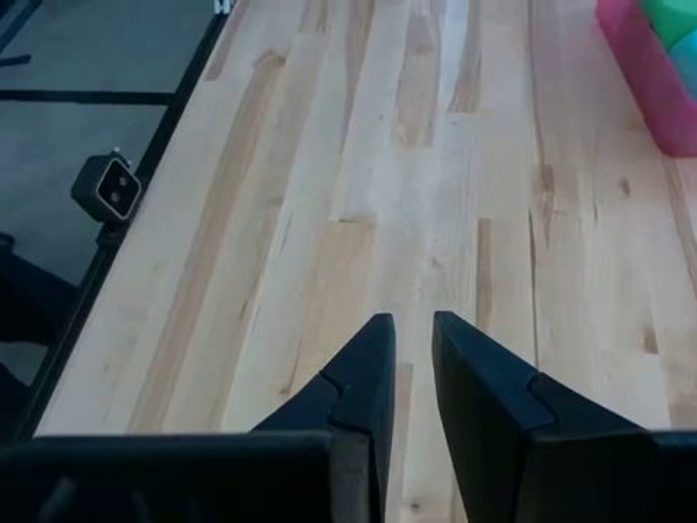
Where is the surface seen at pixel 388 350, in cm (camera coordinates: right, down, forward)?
(0.7, 1.6, 8.6)

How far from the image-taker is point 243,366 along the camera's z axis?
0.366 metres

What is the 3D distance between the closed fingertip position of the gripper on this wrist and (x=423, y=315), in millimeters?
264

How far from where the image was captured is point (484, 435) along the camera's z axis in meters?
0.071

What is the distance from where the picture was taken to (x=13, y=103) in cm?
193.1

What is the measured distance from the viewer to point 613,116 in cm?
44.5

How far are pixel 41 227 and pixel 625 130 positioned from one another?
168.8 centimetres

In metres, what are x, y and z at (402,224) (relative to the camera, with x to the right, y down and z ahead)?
(0.048, -0.033, 0.413)

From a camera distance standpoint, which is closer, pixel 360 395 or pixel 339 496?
pixel 339 496

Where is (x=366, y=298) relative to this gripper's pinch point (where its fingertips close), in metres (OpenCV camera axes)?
(-0.002, 0.012, 0.273)

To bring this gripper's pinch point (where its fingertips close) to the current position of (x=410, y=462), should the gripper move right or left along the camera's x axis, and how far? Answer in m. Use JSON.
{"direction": "right", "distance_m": 0.025}

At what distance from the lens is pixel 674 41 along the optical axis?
1.293 feet

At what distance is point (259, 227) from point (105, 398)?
18.1 centimetres

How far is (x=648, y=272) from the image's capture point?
0.359 metres

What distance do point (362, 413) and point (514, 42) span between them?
557 millimetres

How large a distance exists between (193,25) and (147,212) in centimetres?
193.8

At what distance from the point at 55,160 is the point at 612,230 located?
187.1 cm

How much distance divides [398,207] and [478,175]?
0.081 meters

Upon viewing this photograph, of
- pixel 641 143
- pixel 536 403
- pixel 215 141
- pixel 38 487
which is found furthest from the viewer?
pixel 215 141

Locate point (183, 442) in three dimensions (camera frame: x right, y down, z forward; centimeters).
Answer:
(-1.2, 1.4, 3.6)

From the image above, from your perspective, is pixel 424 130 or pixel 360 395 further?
pixel 424 130

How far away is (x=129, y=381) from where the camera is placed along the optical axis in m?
0.372

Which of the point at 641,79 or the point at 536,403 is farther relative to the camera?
the point at 641,79

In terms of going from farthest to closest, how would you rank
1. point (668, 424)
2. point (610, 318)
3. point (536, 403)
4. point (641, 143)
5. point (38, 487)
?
point (641, 143) → point (610, 318) → point (668, 424) → point (536, 403) → point (38, 487)

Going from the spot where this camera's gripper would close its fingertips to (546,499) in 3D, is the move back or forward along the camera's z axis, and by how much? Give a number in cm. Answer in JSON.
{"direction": "back", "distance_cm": 5.7}

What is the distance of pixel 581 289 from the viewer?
1.181 feet

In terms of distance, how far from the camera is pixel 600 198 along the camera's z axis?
400 millimetres
